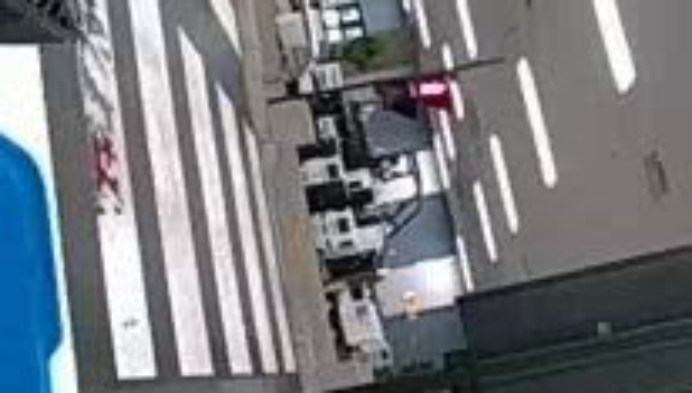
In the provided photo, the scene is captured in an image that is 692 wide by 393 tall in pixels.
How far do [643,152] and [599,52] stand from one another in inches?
32.85

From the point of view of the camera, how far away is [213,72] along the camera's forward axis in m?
5.472

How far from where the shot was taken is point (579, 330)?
1635 mm

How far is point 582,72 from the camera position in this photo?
210.63 inches

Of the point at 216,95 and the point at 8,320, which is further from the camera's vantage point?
the point at 216,95

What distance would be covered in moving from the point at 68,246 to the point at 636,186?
361.5 centimetres

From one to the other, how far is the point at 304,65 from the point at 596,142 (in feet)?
12.276

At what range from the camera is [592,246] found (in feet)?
19.090

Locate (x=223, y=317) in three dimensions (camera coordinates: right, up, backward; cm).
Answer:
(-71.9, -71.1, -423.9)

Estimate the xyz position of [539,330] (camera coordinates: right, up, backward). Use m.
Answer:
(0.439, -0.307, -1.650)

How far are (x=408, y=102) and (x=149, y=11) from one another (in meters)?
4.051

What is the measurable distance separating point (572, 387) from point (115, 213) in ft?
6.427

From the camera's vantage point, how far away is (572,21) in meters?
5.372

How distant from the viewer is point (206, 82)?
5.183m

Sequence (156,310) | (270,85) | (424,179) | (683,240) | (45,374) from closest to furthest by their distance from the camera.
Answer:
(45,374) → (156,310) → (683,240) → (270,85) → (424,179)

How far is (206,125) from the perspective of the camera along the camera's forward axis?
4.869 metres

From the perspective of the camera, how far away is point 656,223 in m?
4.474

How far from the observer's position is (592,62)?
510.5 centimetres

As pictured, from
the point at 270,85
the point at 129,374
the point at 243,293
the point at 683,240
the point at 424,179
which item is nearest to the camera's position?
the point at 129,374

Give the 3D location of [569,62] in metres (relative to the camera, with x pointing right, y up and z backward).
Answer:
(1.687, 1.012, -5.588)

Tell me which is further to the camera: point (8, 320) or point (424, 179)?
point (424, 179)

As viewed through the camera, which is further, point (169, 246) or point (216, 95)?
point (216, 95)

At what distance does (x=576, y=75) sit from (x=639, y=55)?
3.956 feet
